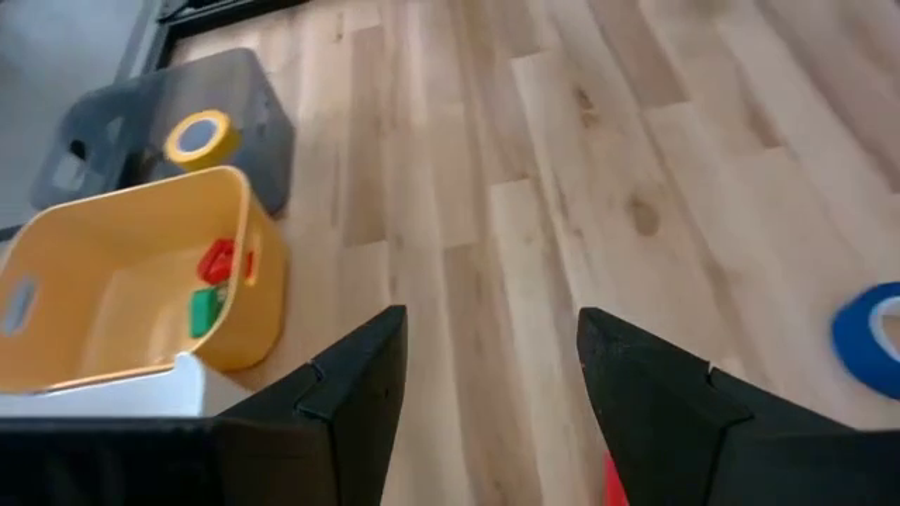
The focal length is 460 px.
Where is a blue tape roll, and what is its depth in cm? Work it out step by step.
Pixel: (866, 350)
Edges: (865, 291), (865, 383)
Span in pixels = 383 - 291 = 92 px
True span: about 5.3 cm
Depth = focal length * true span / span in pixels = 460 * 5.3 / 92 = 26.5 cm
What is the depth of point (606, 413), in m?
0.089
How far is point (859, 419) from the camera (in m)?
0.251
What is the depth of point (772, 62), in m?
0.381
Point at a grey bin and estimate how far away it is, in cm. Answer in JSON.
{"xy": [104, 159], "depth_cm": 44.8}
